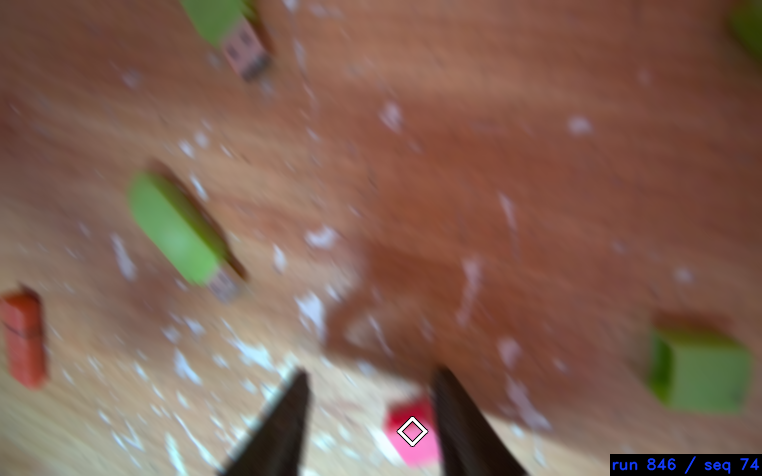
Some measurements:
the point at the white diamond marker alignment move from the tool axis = 1.4 cm right / 1.8 cm down
